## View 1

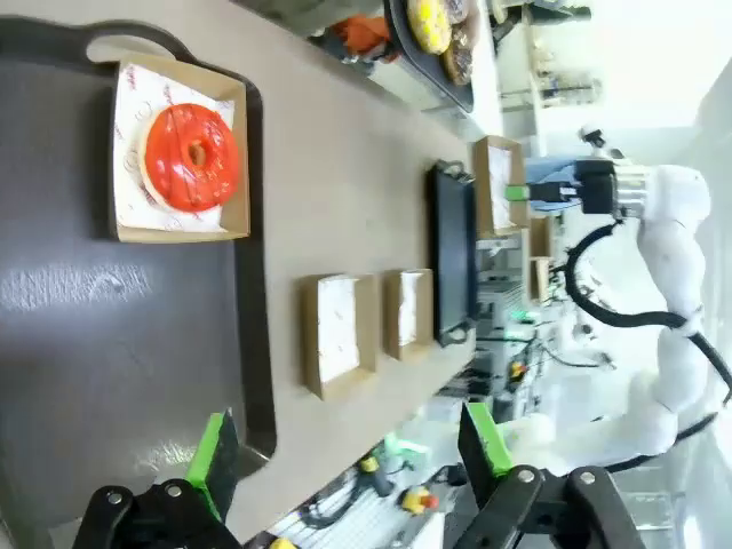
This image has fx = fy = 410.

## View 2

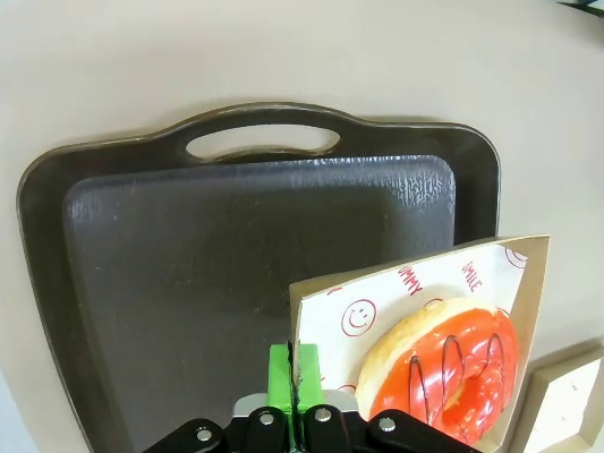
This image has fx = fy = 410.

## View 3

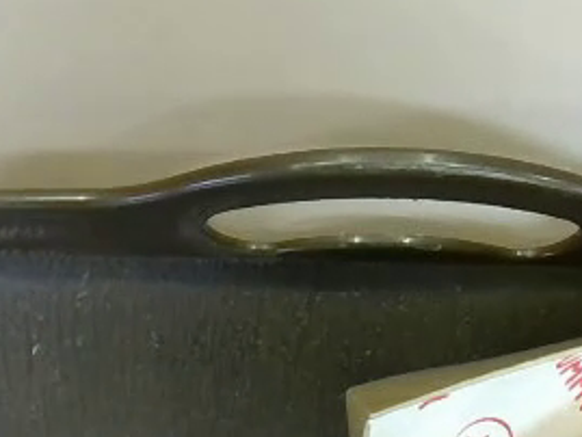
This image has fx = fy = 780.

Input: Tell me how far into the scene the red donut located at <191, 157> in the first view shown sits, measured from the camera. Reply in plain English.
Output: I'd say 12.0 inches.
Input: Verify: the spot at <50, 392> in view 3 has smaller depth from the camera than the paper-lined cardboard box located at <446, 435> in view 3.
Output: No
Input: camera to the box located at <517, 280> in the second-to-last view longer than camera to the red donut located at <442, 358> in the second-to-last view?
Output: Yes
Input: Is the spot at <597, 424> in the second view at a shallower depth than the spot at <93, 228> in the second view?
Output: No
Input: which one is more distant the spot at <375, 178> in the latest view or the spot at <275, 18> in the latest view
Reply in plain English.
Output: I'd go with the spot at <275, 18> in the latest view.
